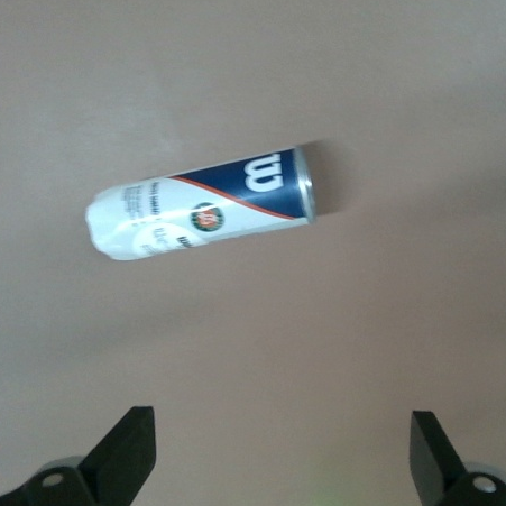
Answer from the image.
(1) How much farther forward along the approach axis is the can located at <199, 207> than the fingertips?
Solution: Close to 23.8 cm.
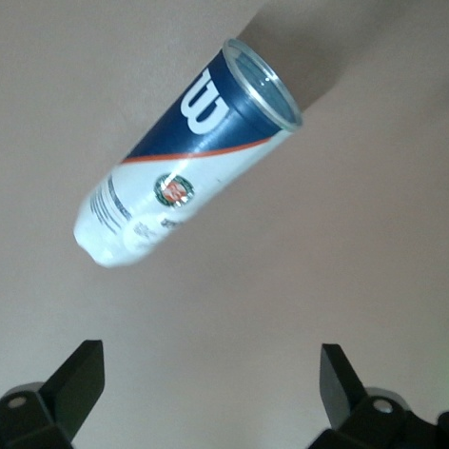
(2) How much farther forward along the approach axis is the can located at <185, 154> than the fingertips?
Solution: Close to 9.4 cm.
